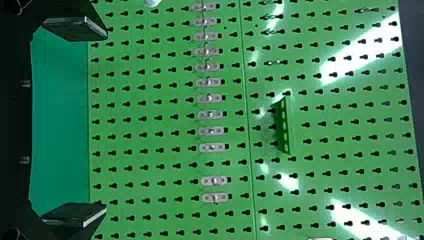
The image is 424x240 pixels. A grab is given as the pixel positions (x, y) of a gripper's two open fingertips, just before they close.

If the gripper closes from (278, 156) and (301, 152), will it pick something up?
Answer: No

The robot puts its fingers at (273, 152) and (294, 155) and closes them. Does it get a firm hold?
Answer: No

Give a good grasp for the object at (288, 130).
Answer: [[277, 124], [297, 127]]

